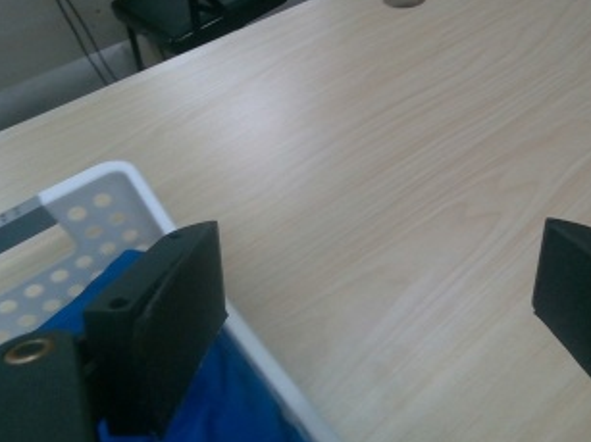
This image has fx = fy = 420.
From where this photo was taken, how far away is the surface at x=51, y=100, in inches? 57.5 in.
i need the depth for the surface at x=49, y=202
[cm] 22.5 cm.
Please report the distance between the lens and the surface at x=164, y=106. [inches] 15.8 in.
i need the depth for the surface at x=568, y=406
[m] 0.187 m.
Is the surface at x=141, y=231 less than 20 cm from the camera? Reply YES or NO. NO.
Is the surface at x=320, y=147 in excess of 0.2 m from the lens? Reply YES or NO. YES.
